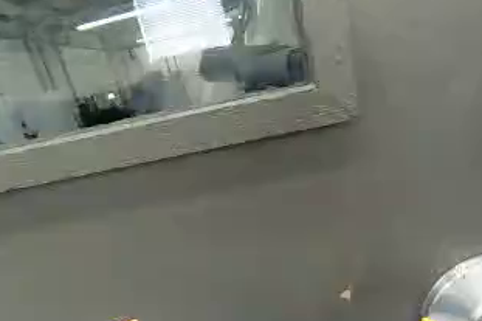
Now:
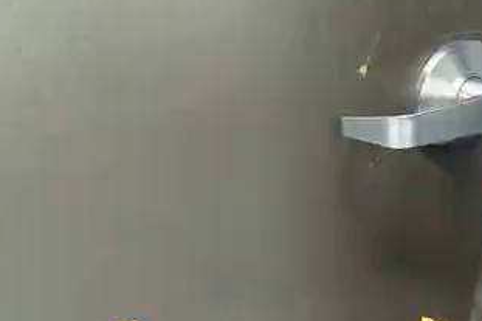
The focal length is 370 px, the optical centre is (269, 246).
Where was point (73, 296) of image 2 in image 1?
out of view
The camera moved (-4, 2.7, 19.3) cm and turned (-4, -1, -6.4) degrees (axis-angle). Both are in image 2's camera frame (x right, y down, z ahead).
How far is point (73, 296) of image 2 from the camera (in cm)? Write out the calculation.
Match in image 1: out of view, so can't triangulate
Depth by eye ≈ 28.0 cm
